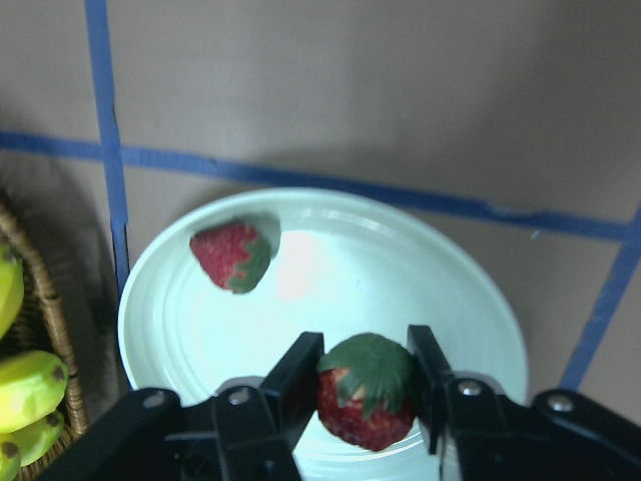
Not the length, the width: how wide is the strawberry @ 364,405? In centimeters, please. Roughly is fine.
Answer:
3
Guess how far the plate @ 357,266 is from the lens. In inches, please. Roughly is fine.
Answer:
8
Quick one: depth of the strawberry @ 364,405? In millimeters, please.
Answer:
132
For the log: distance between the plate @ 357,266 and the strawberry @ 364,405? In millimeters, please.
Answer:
90
